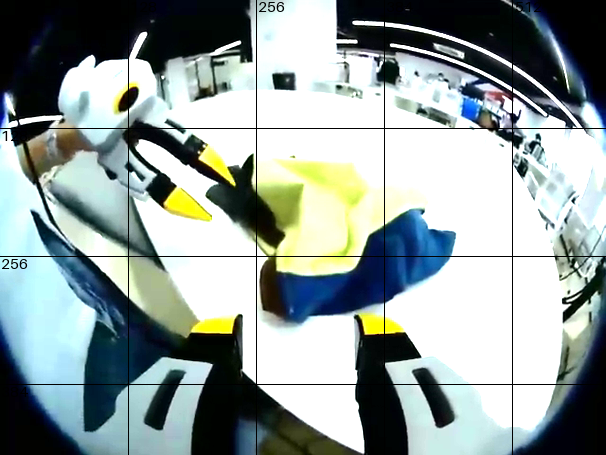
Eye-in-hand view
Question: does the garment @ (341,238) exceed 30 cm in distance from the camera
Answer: No

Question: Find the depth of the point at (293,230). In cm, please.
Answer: About 16.7 cm

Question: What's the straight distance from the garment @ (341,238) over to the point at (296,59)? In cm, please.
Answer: About 307.5 cm

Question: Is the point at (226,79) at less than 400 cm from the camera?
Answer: No

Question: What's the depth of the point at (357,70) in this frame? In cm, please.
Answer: About 184.8 cm

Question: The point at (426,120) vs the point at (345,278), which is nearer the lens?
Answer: The point at (345,278)

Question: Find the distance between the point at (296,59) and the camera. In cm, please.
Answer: About 209.9 cm

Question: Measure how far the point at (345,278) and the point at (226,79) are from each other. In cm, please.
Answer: About 806.1 cm

